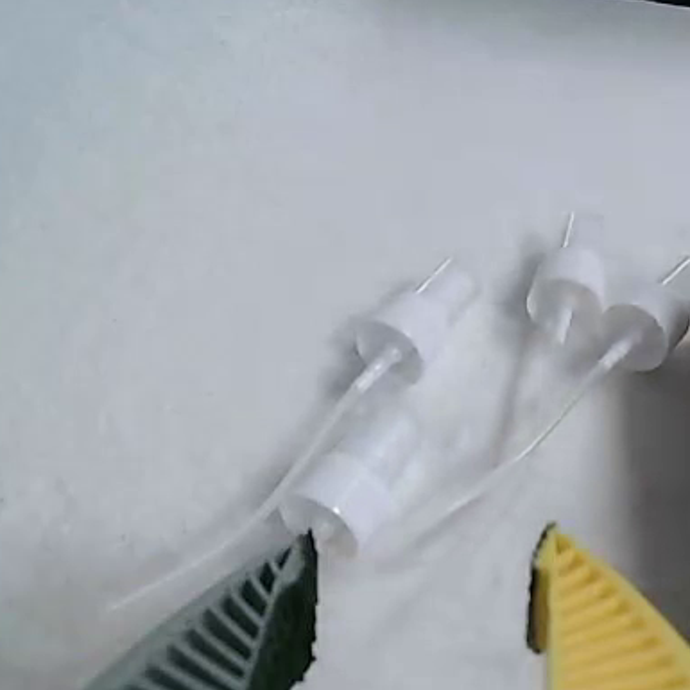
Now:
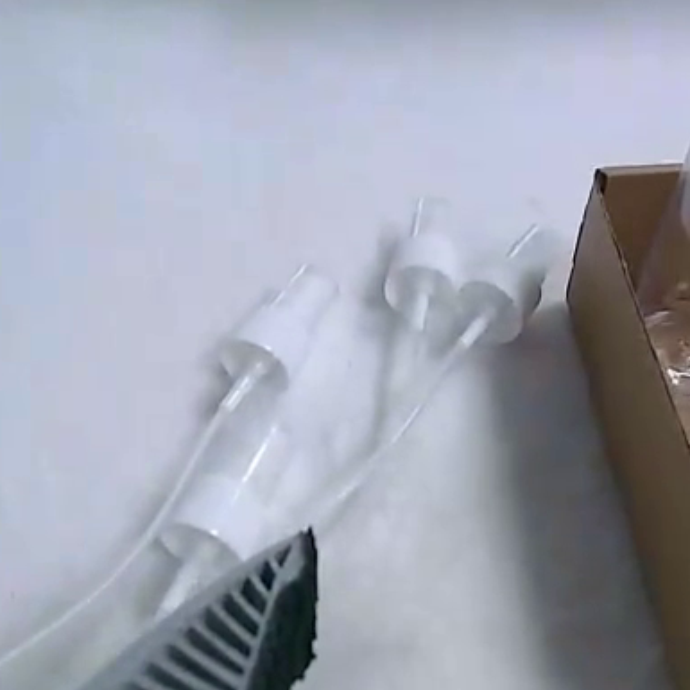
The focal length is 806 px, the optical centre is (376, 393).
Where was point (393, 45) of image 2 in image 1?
[556, 52]
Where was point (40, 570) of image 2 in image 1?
[155, 518]
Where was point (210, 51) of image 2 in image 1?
[372, 32]
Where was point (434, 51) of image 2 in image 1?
[597, 64]
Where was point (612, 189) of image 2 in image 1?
out of view
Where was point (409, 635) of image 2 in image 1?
[514, 653]
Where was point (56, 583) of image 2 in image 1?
[169, 533]
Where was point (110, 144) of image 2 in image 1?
[265, 110]
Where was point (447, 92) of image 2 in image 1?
[606, 107]
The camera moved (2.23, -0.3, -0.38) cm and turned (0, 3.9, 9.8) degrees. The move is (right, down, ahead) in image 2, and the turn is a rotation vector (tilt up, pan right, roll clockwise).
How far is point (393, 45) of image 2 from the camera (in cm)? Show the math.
In image 1: (556, 52)
Lens distortion: small
With the camera's turn undone = (556, 52) rotated by (0, -3.9, -9.8) degrees = (440, 35)
Parallax in x = 440 - 393 = 47 px
Pixels from centre = 440 - 376 = 64 px
Depth = (focal length * move right - pixels from centre * move ahead) / parallax = (806 * 2.23 - 64 * (-0.38)) / 47 = (1797.38 - (-24.32)) / 47 = 1821.7 / 47 = 38.8 cm
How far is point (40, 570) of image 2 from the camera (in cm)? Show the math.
In image 1: (155, 518)
Lens distortion: small
With the camera's turn undone = (155, 518) rotated by (0, -3.9, -9.8) degrees = (120, 562)
Parallax in x = 120 - 40 = 80 px
Pixels from centre = 120 - 376 = -256 px
Depth = (focal length * move right - pixels from centre * move ahead) / parallax = (806 * 2.23 - (-256) * (-0.38)) / 80 = (1797.38 - 97.28) / 80 = 1700.1 / 80 = 21.3 cm
